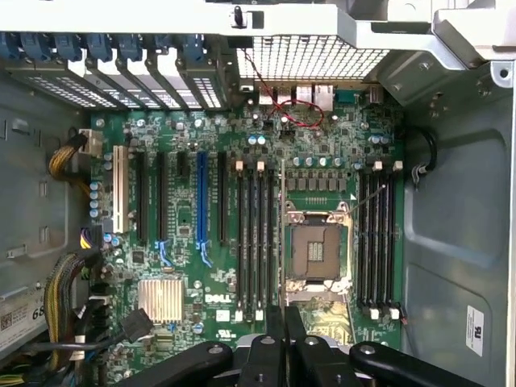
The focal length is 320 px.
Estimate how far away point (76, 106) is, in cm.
30.5
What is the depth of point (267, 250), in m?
0.326
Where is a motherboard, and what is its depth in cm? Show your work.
Location: (235, 213)
Opposite edges: (105, 247), (402, 219)
Span in pixels = √((402 − 105)² + (247 − 219)²) = 298 px
Actual span ≈ 30.4 cm
Depth = focal length × actual span / span in pixels = 320 × 30.4 / 298 = 32.6 cm
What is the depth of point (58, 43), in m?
0.199
